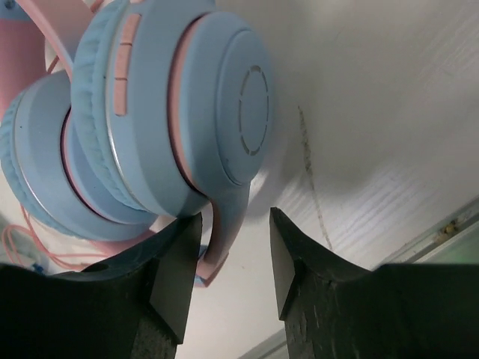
distance gripper fingertips→the blue ear cup near <32, 127> in cm? Number only.
9.1

depth from camera for the headphones
I need it in cm. Number only.
8.6

Is the headphones right of the gripper or left of it?
left

